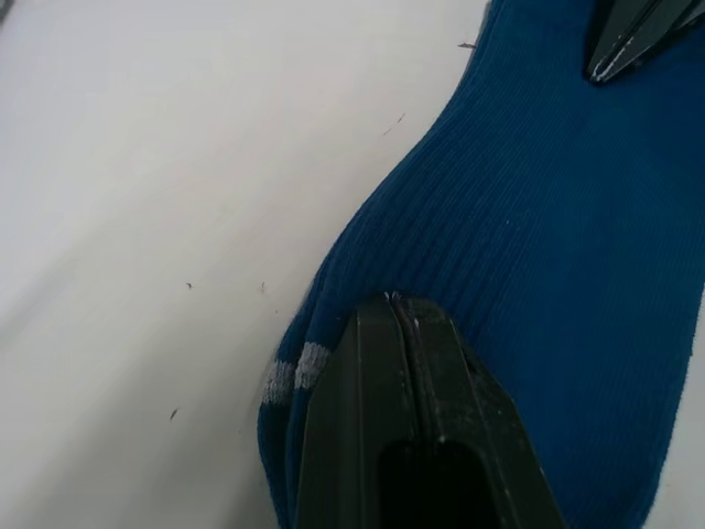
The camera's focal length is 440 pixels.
### Please estimate how far the spot at (19,289) lies from the spot at (388,236).
A: 165 mm
B: 90 mm
B

### Give me the depth of the spot at (370,313).
A: 11 mm
B: 41 mm
C: 79 mm
D: 21 mm
C

### How much is the distance from the spot at (425,266) to the spot at (202,187)?
A: 106 mm
B: 64 mm
B

### how far is the spot at (358,140) from the spot at (370,313) in real life
A: 59 mm
B: 33 mm
A

